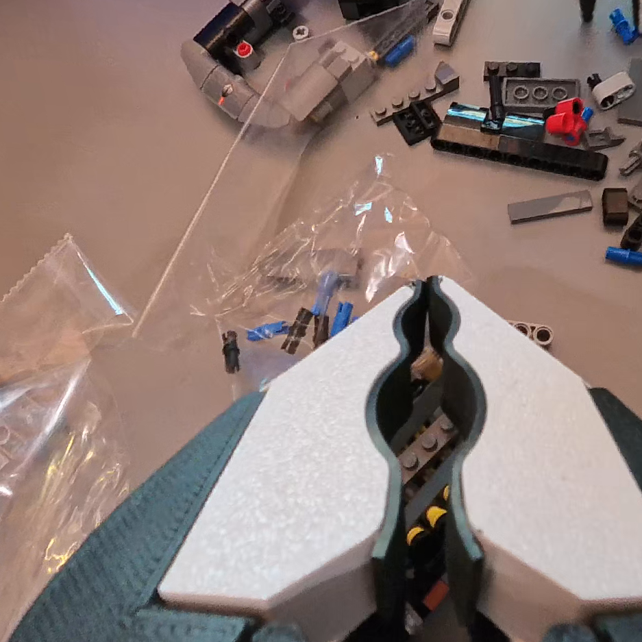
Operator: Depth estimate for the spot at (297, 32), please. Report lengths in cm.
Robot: 26.6 cm or so.
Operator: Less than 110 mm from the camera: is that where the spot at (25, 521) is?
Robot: No
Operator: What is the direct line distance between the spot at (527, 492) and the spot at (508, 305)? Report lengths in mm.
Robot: I'd say 136 mm.
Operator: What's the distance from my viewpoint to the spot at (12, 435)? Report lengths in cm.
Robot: It's 21.3 cm away.
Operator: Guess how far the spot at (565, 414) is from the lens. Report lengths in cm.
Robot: Approximately 8.3 cm.
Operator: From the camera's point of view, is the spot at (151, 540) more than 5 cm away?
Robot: Yes
